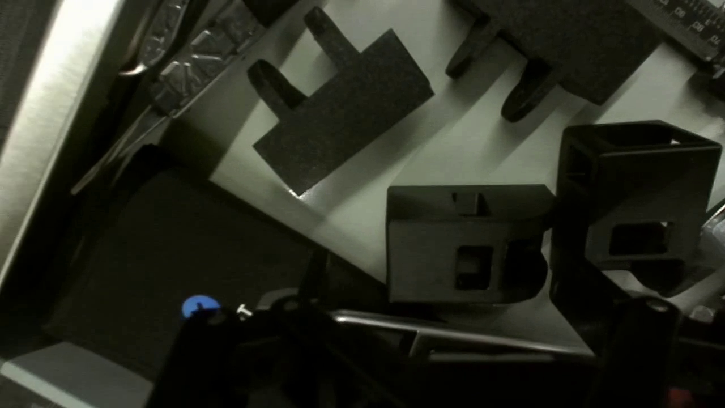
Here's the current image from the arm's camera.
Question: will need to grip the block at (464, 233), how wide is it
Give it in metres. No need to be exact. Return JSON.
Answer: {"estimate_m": 0.07}

